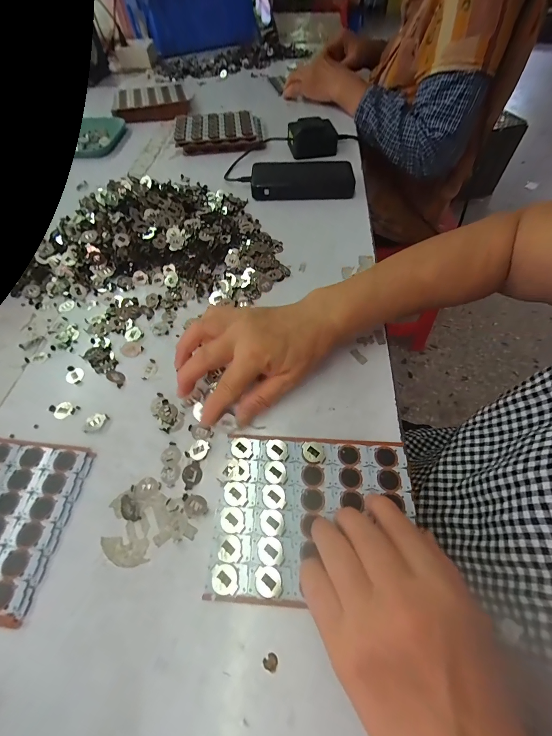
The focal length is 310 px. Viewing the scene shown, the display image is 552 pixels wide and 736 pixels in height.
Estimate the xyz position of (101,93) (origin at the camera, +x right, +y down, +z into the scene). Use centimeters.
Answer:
(-41.0, -64.8, 72.5)

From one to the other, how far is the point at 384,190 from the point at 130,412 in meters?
0.702

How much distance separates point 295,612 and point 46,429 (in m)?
0.254

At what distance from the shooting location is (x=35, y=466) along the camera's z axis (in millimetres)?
256

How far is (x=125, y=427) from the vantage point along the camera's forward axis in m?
0.278

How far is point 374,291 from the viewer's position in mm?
279

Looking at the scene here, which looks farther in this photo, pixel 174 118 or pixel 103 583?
pixel 174 118

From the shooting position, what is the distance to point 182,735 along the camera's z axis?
175 mm

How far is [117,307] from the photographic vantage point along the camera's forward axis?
0.348 m

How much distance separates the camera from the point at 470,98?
485mm

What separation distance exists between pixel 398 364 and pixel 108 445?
3.788 feet

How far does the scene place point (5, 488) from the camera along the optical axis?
0.807 feet

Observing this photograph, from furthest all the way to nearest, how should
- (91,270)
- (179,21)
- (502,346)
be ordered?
(502,346) > (179,21) > (91,270)

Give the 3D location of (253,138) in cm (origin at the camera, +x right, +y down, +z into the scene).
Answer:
(-4.0, -39.8, 53.3)

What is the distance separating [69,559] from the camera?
0.223m

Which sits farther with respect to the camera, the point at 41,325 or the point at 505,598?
the point at 41,325

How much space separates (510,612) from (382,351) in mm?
213

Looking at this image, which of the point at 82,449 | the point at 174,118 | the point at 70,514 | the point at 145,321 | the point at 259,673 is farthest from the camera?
the point at 174,118

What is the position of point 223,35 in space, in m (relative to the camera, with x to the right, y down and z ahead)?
(-0.135, -0.855, 0.790)

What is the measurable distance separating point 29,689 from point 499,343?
1490mm

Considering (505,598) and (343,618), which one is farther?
(505,598)

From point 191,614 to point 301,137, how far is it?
633 mm

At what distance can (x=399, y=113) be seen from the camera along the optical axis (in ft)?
1.794
